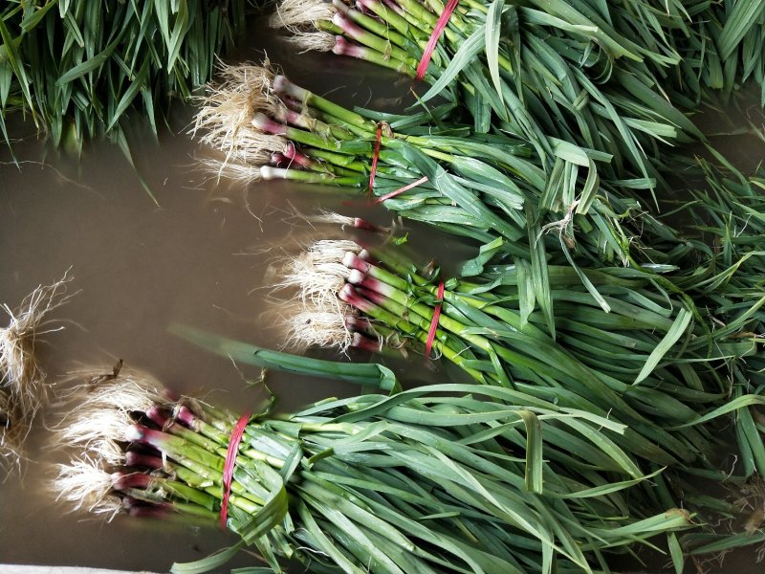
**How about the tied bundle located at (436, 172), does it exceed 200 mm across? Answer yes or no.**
no

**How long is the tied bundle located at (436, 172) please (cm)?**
43.3 cm

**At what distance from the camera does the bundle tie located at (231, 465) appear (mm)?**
793 mm

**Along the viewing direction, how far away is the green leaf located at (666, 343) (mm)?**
764 mm

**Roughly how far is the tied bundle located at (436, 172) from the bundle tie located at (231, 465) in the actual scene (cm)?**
29.1 cm

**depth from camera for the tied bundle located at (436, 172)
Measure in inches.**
33.0 in

